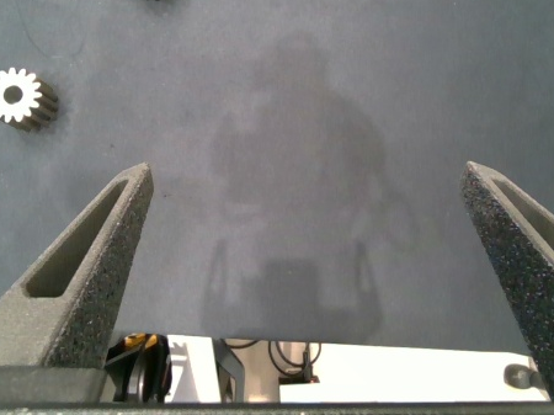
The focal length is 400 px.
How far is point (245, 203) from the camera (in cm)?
30.8
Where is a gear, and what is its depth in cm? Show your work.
Position in the image: (20, 100)
Endpoints: (11, 125), (33, 73)
Span in pixels = √((33 − 11)² + (125 − 73)²) = 56 px
True span ≈ 4.2 cm
Depth = focal length × true span / span in pixels = 400 × 4.2 / 56 = 30.0 cm
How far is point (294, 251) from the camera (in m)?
0.303
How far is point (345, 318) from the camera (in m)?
0.297
